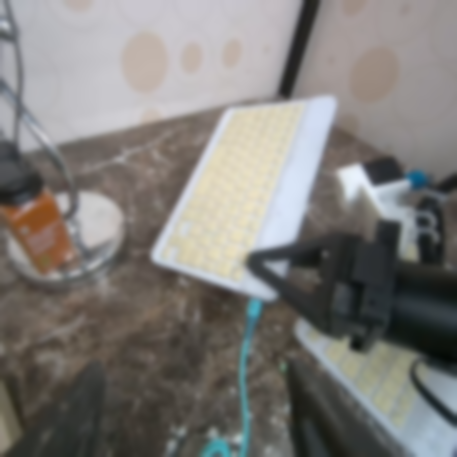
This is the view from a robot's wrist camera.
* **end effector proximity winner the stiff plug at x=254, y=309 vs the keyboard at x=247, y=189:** The stiff plug
